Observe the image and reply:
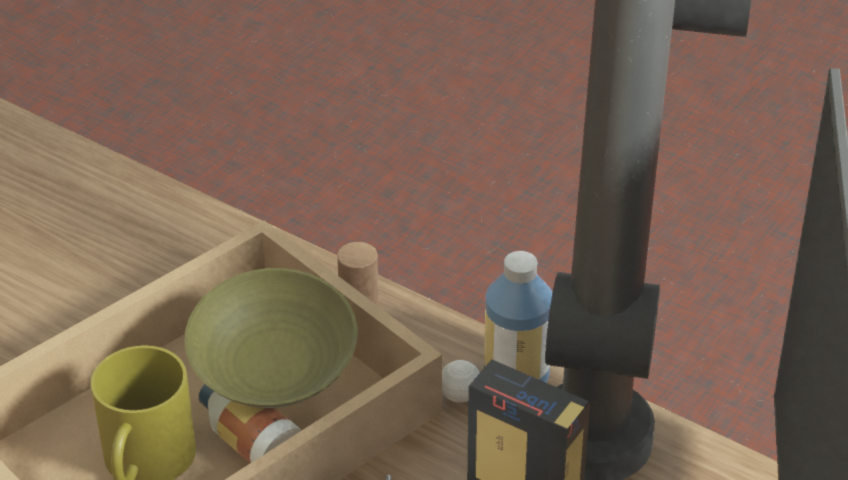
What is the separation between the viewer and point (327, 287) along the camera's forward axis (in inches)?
65.96

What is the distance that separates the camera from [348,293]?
171.4cm

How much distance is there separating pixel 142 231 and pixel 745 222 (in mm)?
1447

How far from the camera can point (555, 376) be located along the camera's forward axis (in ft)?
5.688

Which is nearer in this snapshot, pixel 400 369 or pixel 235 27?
pixel 400 369

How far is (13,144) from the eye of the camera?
201.7 centimetres

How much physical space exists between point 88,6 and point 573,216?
1.133m

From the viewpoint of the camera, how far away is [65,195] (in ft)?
6.390

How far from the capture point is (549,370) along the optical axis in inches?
68.51

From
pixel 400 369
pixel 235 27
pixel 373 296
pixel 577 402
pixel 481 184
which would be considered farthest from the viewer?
pixel 235 27

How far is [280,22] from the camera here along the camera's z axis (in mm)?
3551

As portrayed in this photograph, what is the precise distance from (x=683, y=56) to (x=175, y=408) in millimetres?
2061

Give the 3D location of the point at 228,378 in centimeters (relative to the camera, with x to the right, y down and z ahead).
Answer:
(-17.8, 12.6, 165.0)

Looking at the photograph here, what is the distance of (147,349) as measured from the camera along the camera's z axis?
162.7 cm

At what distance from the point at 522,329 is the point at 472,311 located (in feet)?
4.117

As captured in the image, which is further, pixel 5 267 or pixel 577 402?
pixel 5 267

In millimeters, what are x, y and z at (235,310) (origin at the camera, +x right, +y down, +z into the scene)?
(-176, 66, 1687)

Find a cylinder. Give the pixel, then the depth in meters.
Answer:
[359, 268], 1.762 meters

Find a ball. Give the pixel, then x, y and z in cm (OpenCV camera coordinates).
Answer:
(458, 380), at (3.2, 13.0, 168.2)
